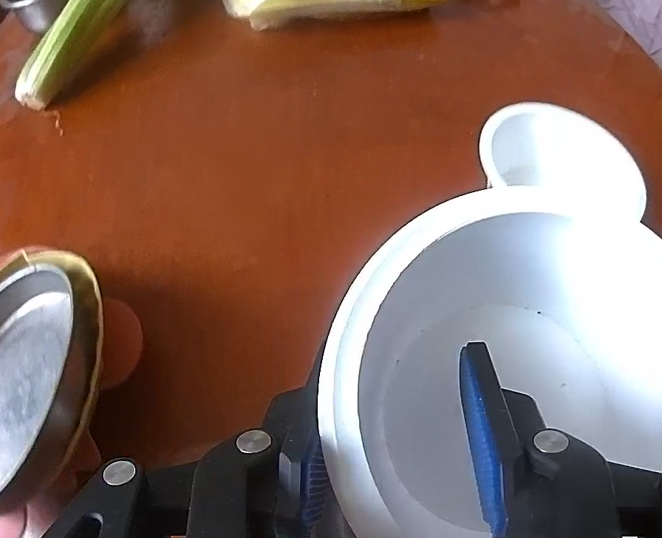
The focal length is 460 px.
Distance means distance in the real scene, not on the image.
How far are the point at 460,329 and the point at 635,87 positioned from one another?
422 millimetres

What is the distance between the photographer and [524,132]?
0.271 metres

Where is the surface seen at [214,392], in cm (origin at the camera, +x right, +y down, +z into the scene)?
(-6.2, 6.4, 22.7)

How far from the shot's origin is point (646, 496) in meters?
0.060

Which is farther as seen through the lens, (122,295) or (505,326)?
(122,295)

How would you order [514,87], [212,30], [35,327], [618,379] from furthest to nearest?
[212,30], [514,87], [35,327], [618,379]

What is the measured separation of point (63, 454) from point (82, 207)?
0.614ft

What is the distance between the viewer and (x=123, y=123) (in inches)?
12.95

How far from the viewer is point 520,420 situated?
0.284 ft

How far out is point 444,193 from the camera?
0.294 m

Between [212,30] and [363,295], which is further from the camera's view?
[212,30]

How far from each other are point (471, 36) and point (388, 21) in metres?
0.086

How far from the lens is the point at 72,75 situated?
0.361 m

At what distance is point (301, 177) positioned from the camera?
300 millimetres

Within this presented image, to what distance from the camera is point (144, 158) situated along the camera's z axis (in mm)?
310

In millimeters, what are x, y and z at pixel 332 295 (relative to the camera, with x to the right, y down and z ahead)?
(0, 15, 256)

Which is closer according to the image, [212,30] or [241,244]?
[241,244]

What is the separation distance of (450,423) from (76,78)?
43.4cm

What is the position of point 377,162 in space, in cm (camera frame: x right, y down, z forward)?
(3.2, -7.4, 30.8)

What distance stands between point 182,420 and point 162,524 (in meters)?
0.155

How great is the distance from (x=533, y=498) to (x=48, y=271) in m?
0.242

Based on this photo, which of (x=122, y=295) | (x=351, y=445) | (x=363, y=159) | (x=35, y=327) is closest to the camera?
(x=351, y=445)

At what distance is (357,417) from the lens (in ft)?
0.286
